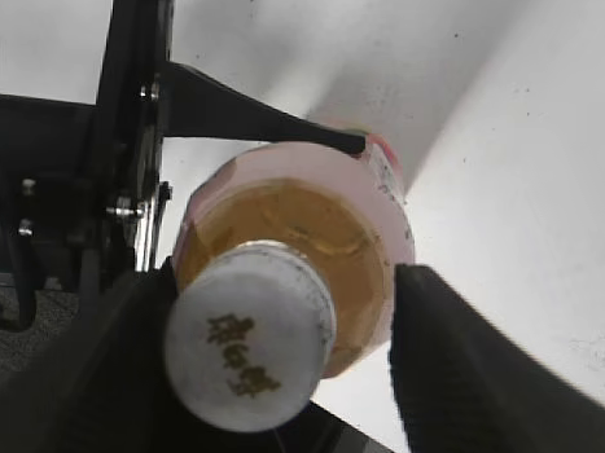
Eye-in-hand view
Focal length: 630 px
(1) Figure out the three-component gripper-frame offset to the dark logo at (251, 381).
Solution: 0.4cm to the left; 0.1cm down; 1.6cm back
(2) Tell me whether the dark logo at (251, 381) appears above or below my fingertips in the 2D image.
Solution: below
